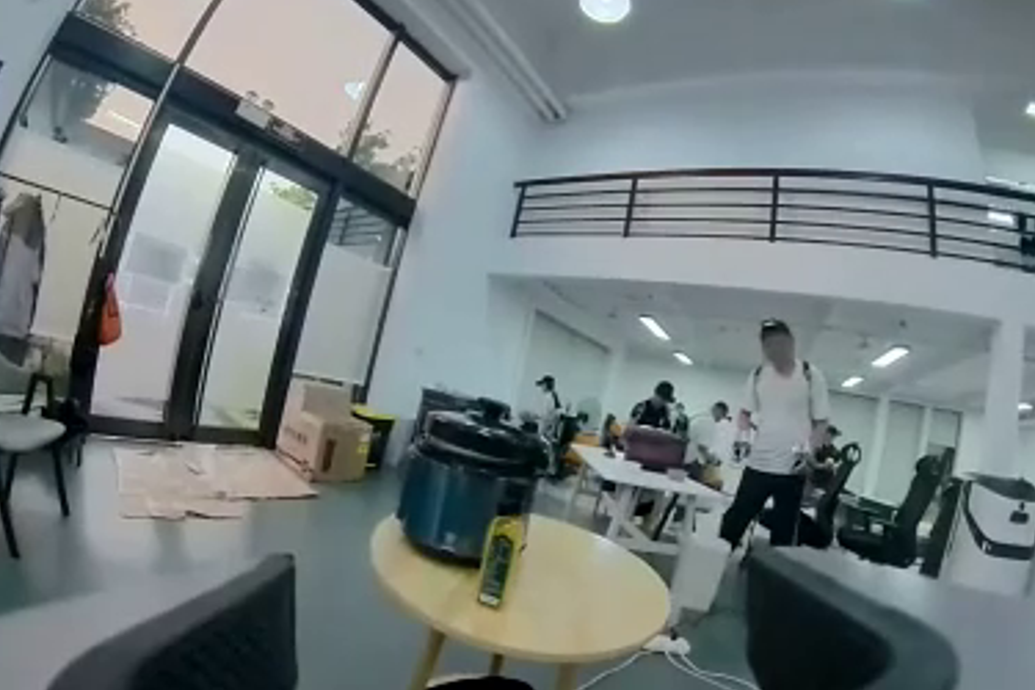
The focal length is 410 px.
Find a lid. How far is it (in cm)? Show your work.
Pixel: (481, 440)
Opposite edges: (427, 421), (545, 449)
Size in the image = sqrt((545 - 427)**2 + (449 - 421)**2) = 121 px
Real size ~ 21.8 cm
Distance = focal length * real size / size in the image = 410 * 21.8 / 121 = 73.9 cm
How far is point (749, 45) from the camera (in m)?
3.530
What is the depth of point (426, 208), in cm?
418.5
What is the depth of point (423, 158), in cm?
429.2
